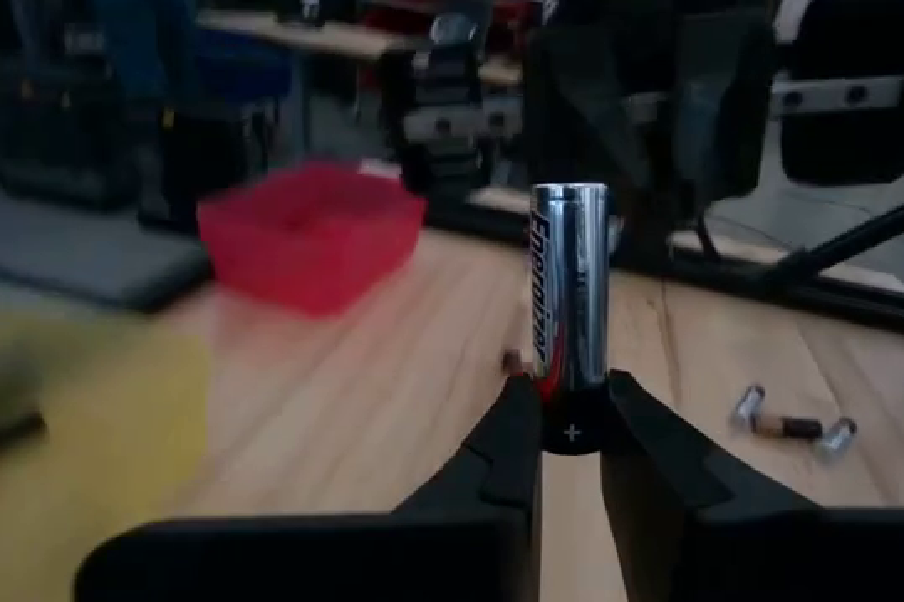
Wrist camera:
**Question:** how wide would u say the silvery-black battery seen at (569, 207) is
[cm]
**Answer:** 1.3 centimeters

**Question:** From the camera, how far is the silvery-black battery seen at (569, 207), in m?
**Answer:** The silvery-black battery seen at (569, 207) sits about 0.096 meters away.

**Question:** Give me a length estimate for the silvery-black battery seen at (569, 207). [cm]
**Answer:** 4.9 centimeters.

